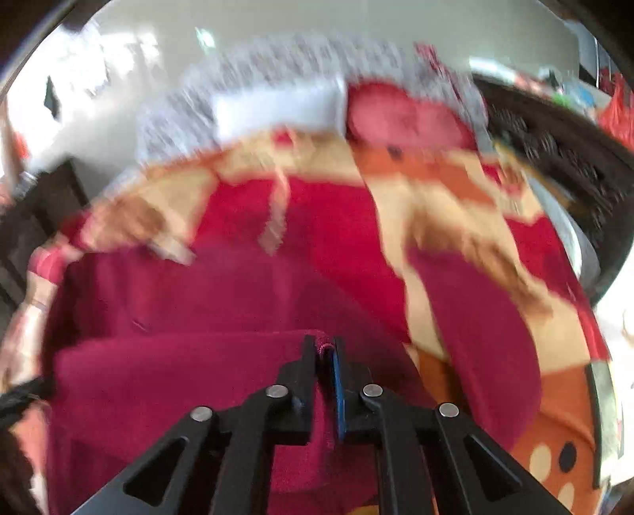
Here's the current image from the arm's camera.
* **the point at (363, 89) or the point at (345, 265) nearer camera:** the point at (345, 265)
* **how much farther the point at (344, 201) is than the point at (437, 338):** 5.3 inches
* **line length the point at (345, 265) to the point at (437, 338):** 4.1 inches
* **the point at (249, 205) distance to camera:** 12.9 inches
